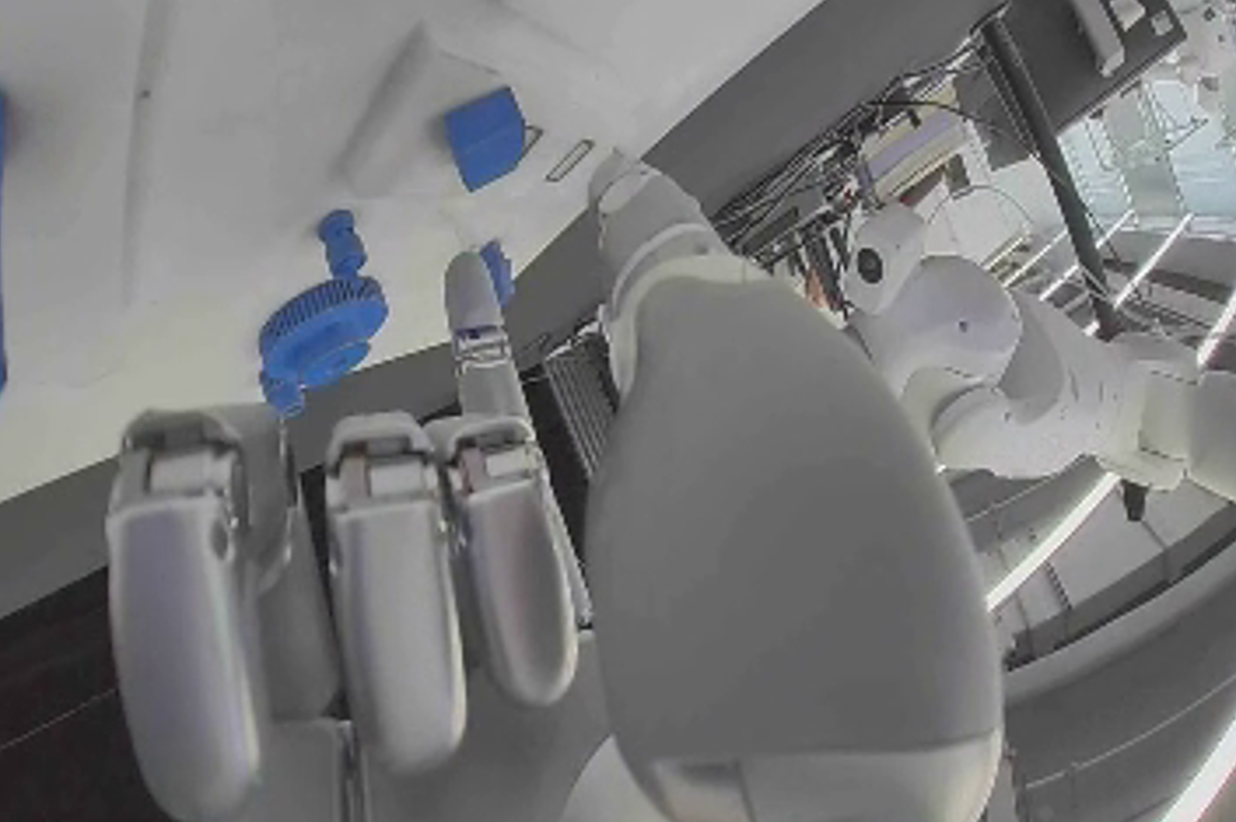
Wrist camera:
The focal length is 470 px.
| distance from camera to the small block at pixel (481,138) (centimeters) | 12.7 |
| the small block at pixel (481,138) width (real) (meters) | 0.023 |
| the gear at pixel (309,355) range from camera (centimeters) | 18.1 |
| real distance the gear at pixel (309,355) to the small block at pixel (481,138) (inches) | 4.7 |
